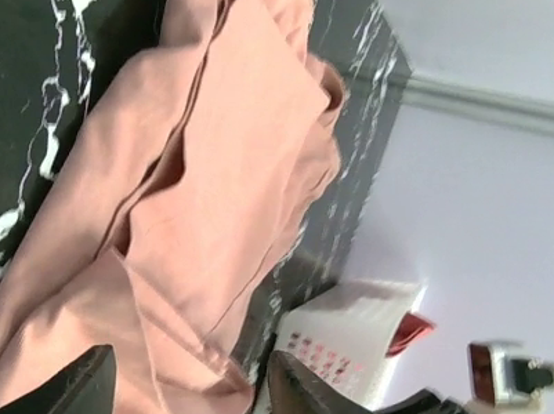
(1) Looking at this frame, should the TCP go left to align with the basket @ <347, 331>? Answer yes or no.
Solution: No.
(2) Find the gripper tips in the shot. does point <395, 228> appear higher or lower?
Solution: In the shot, point <395, 228> appears higher than the gripper tips.
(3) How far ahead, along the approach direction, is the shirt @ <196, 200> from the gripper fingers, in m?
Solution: Around 0.123 meters to go.
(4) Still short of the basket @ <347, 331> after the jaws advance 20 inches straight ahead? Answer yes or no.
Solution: No.
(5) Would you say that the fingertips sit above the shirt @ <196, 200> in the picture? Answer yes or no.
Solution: No.
